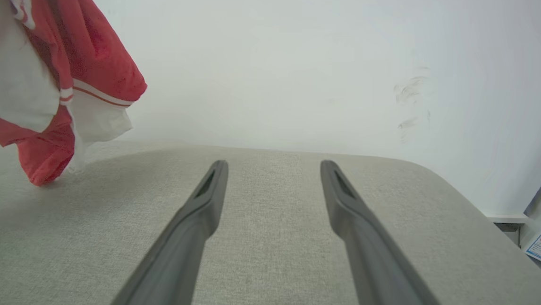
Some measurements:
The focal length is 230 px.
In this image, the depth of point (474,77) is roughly 56.0 cm.
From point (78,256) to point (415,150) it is 74.7 cm.
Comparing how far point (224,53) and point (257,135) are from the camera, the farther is point (257,135).
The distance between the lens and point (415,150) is 64.7 cm.
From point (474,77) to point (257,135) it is 57.2 cm.
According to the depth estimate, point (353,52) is 54.5 cm from the camera.
